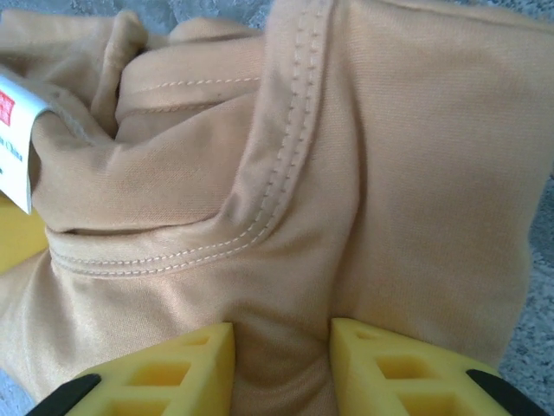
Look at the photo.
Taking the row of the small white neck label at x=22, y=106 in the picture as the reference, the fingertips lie below it.
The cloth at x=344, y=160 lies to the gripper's right.
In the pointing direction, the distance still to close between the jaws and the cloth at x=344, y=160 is 1.0 centimetres.
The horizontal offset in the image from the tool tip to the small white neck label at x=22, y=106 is 7.1 centimetres left.
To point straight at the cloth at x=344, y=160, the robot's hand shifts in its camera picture up.
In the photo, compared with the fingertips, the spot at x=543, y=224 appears higher.
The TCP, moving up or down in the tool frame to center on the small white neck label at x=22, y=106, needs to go 5.8 centimetres up.
